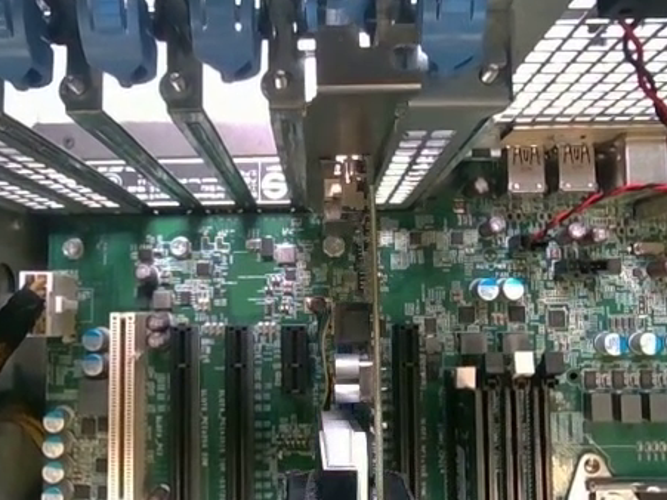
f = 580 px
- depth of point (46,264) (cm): 22.5
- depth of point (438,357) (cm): 21.8
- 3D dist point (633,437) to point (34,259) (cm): 23.5
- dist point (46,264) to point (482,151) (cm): 17.1
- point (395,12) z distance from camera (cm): 11.2
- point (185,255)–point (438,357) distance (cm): 10.3
